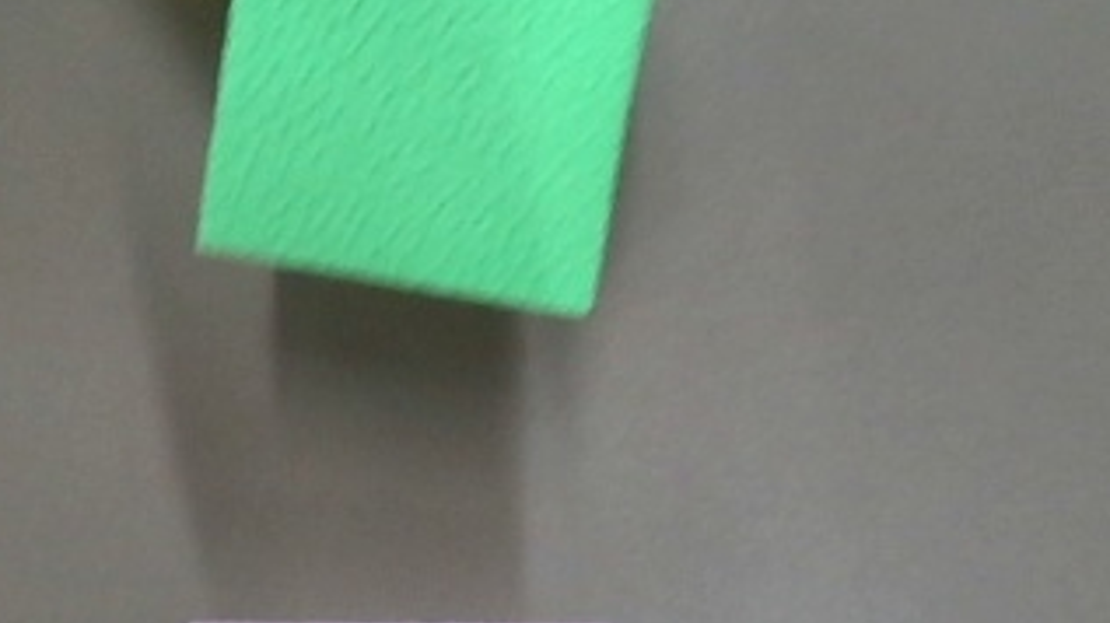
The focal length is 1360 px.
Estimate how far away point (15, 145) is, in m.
0.26
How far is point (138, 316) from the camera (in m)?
0.27
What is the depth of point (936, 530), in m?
0.26
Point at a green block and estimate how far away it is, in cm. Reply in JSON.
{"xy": [435, 19], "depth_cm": 19.6}
